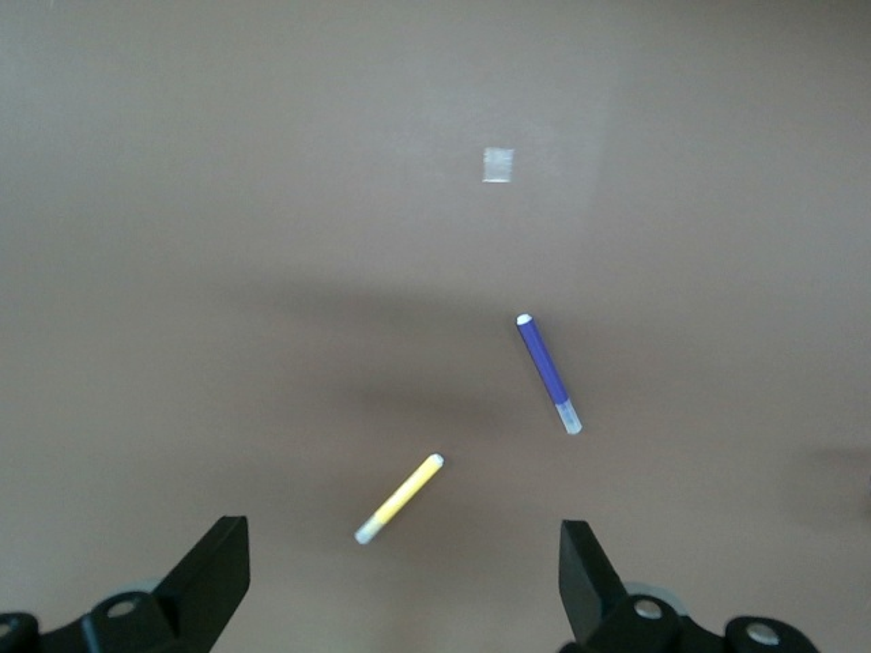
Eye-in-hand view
> Measuring distance in pixels from the image's bottom edge, which of the purple pen located at (546,373) or the yellow pen located at (402,498) is farther?
The purple pen.
> If the yellow pen located at (402,498) and the purple pen located at (546,373) are sorted by x with reverse=True, which ends up last, the purple pen located at (546,373) or the yellow pen located at (402,498)?
The yellow pen.
> So that the arms' paths don't cross, which object should the left-hand arm in the image handle, the purple pen located at (546,373) or the yellow pen located at (402,498)?
The yellow pen.
